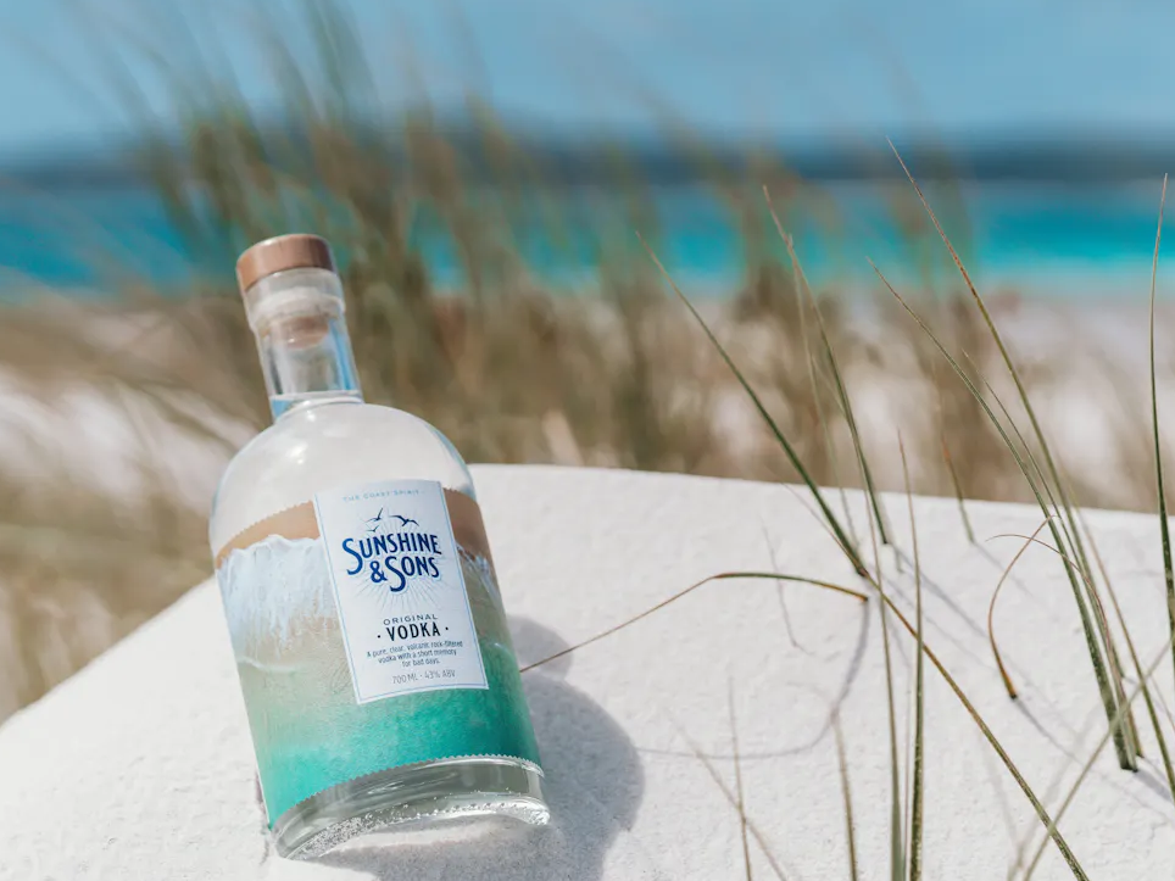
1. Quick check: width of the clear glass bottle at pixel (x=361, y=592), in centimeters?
Around 9.5 centimeters across.
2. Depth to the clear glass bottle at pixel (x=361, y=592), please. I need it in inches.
Approximately 28.3 inches.
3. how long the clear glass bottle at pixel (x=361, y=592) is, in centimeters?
Maybe 20.9 centimeters.
